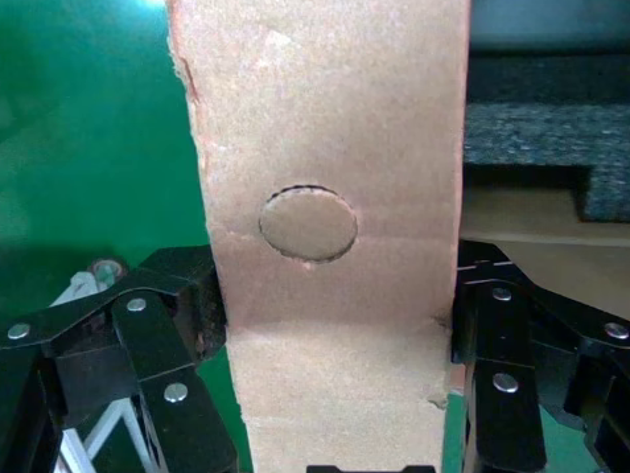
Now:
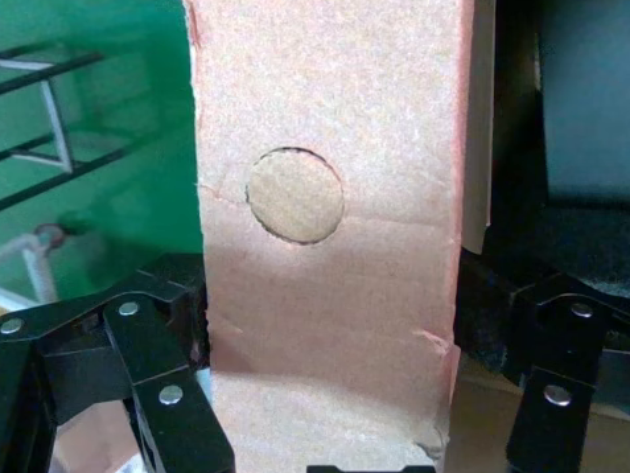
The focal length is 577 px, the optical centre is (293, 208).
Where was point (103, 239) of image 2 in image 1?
out of view
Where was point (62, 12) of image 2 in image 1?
out of view
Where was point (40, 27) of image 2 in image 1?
out of view
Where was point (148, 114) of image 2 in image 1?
out of view
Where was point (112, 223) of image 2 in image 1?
out of view
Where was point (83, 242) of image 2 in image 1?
out of view
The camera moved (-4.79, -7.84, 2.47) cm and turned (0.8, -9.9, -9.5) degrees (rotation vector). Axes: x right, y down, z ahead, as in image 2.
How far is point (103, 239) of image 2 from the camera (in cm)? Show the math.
In image 1: out of view, so can't triangulate
Depth ≈ 180.8 cm
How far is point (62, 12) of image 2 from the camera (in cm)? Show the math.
In image 1: out of view, so can't triangulate
Depth ≈ 142.5 cm
